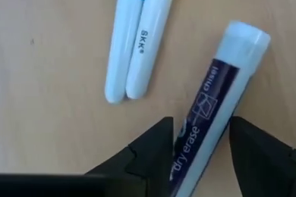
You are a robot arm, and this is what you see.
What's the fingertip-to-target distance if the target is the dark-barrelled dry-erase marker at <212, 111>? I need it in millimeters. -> 16
